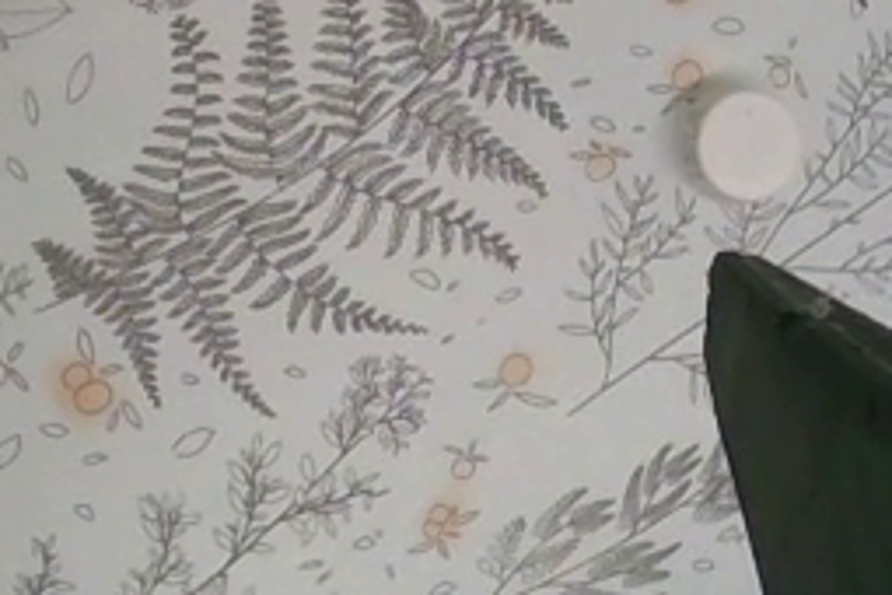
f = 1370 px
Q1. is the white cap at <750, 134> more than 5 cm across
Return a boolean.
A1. false

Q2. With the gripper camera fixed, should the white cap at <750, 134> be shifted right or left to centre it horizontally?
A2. left

